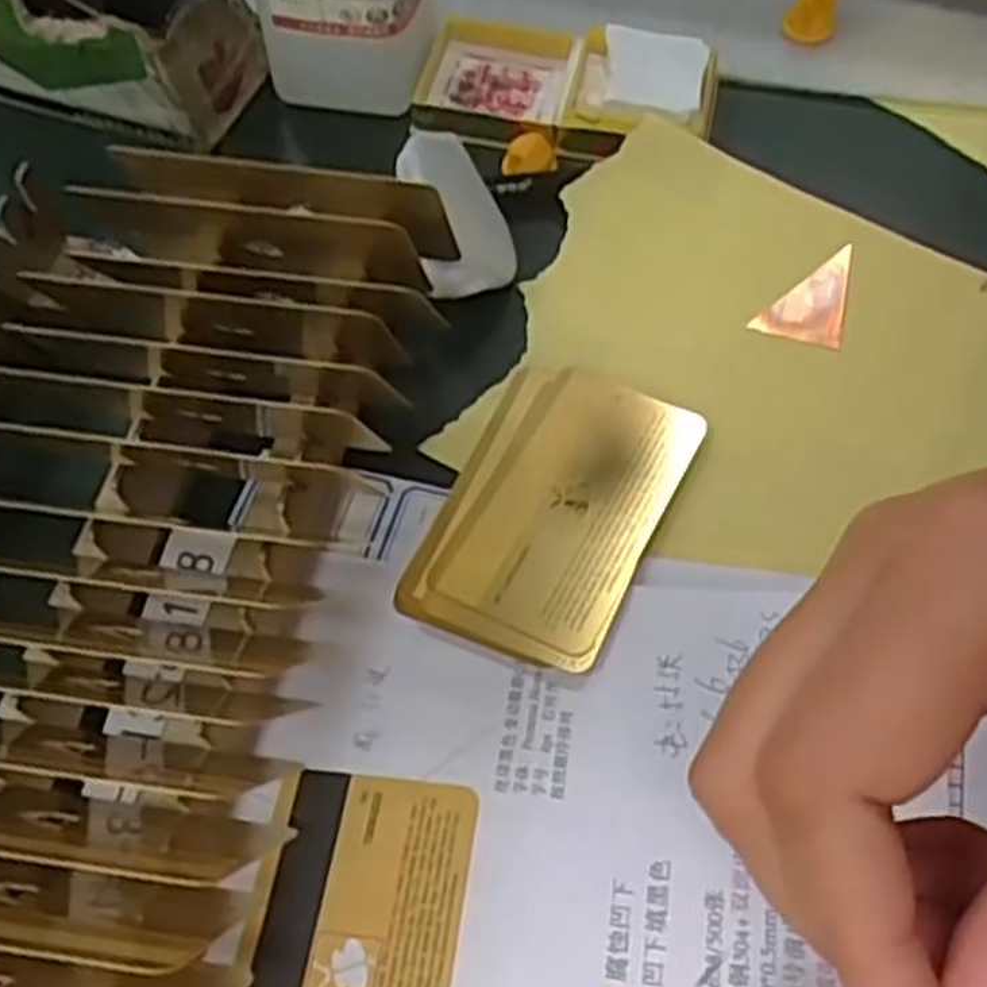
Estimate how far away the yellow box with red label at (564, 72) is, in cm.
39.8
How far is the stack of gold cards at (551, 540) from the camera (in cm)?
30.8
